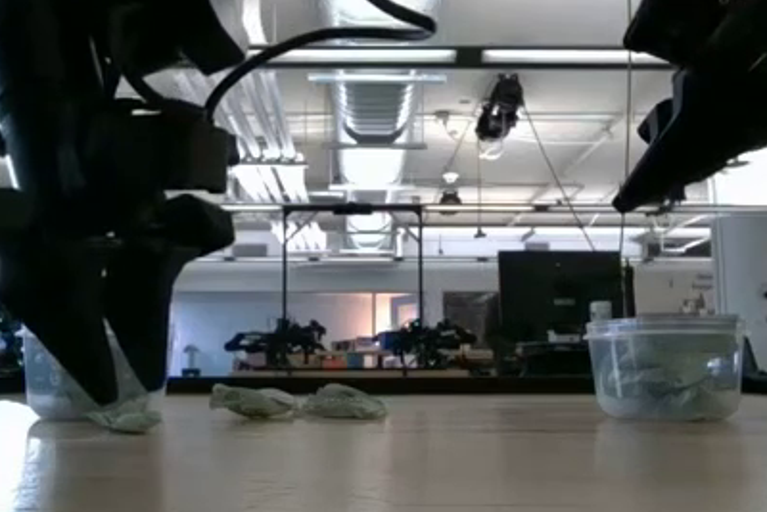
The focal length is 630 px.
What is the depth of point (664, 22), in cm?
37.3
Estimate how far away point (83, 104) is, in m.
0.302
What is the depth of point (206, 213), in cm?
37.1
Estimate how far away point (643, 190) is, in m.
0.371
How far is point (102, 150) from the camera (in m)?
0.285
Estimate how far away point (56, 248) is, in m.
0.267
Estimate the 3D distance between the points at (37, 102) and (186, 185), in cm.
7.8
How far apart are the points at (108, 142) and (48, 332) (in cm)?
9.4
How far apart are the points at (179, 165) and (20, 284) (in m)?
0.096
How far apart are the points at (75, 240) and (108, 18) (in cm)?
11.0
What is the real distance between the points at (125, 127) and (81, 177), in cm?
3.1
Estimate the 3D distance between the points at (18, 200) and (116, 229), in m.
0.094
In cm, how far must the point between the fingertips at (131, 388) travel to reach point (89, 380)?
2.3
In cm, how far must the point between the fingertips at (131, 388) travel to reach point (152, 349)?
2.3
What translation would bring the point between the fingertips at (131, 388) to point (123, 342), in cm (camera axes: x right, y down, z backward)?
-1.2, -2.2, -2.1
